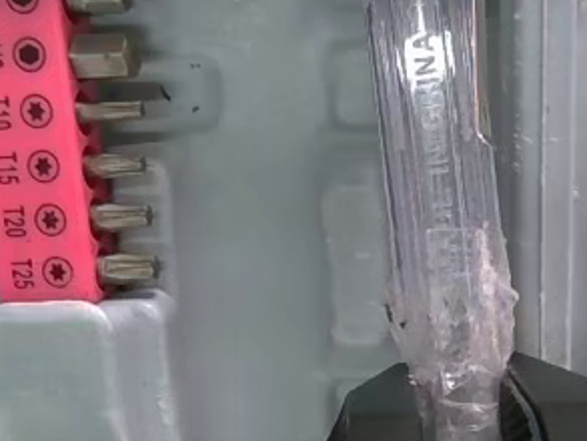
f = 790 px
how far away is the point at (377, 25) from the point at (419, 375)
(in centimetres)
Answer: 4.3
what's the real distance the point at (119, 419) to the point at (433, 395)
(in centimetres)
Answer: 5.5
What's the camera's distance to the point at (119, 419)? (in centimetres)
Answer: 12.1
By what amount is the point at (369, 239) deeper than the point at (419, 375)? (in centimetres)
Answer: 2.8
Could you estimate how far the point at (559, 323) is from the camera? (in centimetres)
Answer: 10.7
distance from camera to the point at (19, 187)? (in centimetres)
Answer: 12.0
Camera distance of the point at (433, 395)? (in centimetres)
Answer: 8.9
